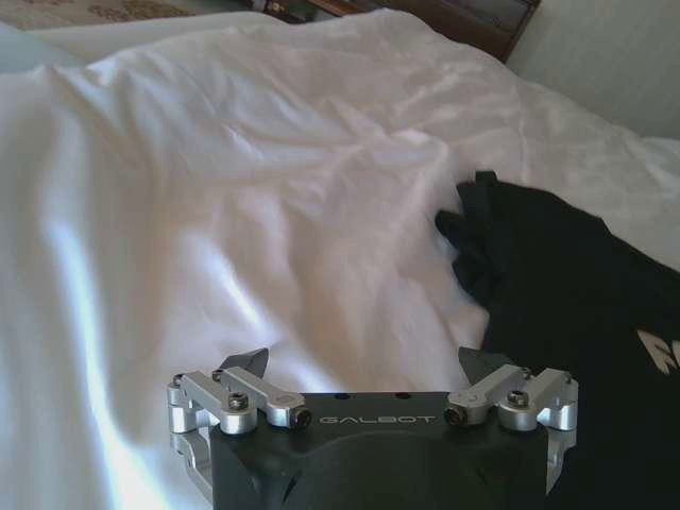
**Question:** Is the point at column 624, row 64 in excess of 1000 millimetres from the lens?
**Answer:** yes

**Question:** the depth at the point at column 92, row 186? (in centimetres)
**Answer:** 25.5 centimetres

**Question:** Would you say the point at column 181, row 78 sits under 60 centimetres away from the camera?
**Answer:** yes

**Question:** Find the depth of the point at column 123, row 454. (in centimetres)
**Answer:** 17.6 centimetres

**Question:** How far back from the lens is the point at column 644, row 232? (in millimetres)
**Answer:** 606 millimetres

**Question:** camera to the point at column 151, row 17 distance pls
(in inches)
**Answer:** 93.1 inches

